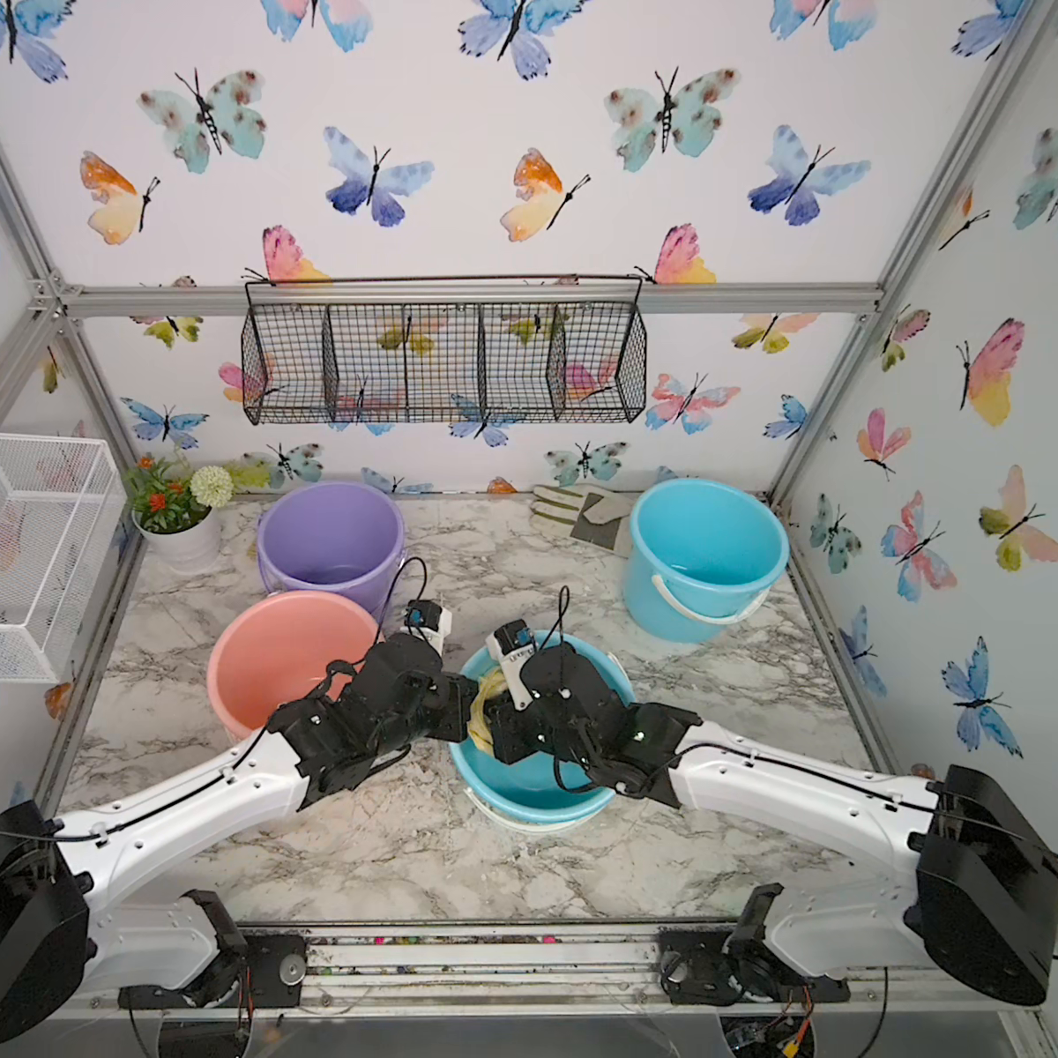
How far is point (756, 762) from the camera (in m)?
0.527
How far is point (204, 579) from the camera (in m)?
1.120
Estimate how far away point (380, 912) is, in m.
0.801
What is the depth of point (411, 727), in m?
0.652
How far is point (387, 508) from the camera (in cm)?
98.2
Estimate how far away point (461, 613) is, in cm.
107.8
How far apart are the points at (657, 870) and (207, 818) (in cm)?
59.6
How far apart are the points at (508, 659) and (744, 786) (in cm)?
27.6
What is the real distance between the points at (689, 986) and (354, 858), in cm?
41.0
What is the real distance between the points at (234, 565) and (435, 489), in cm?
40.1
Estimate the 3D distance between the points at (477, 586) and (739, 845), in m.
0.520
